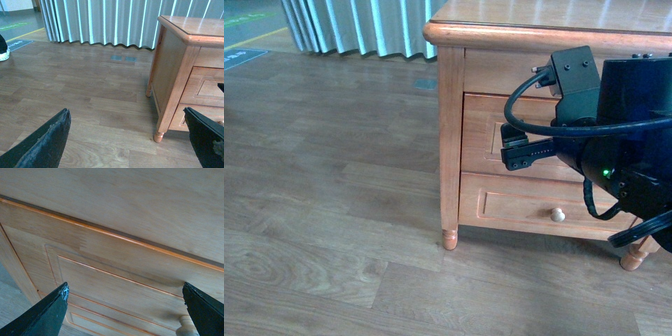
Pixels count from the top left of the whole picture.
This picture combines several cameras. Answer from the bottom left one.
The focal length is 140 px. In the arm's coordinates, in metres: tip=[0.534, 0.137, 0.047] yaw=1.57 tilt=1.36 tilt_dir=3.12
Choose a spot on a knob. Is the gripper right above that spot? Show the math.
Knob: at (185, 329)
Going straight down, the gripper lands at: (123, 284)
Error right in the picture: about 0.059 m
Error up in the picture: about -0.015 m
Picture right, in the arm's axes = (cos(yaw), sin(yaw)) = (cos(1.57), sin(1.57)) = (0.001, 1.000)
Picture up, in the arm's axes = (-sin(yaw), cos(yaw)) = (-1.000, 0.001)
Move = error right * picture right + error up * picture up = 0.059 * (0.001, 1.000) + (-0.015) * (-1.000, 0.001) = (0.015, 0.059) m
Target = tip + move = (0.534, 0.137) + (0.015, 0.059) = (0.549, 0.196) m
Distance to move = sqrt(0.015^2 + 0.059^2) = 0.061 m
Lined up (within 0.02 m)? 0.061 >= 0.02, so no
